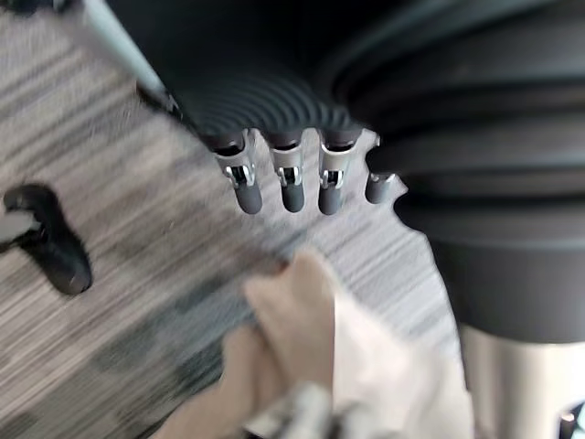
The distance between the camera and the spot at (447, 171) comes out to 5.7 cm.
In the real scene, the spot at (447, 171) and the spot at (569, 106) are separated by 2.0 cm, point to point.
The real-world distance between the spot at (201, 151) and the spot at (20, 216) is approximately 28.7 cm.
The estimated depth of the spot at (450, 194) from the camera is 6.1 cm.
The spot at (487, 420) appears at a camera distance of 8.4 cm.
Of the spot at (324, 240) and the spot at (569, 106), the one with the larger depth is the spot at (324, 240).
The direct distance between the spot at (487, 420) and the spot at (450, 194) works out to 7.4 cm.
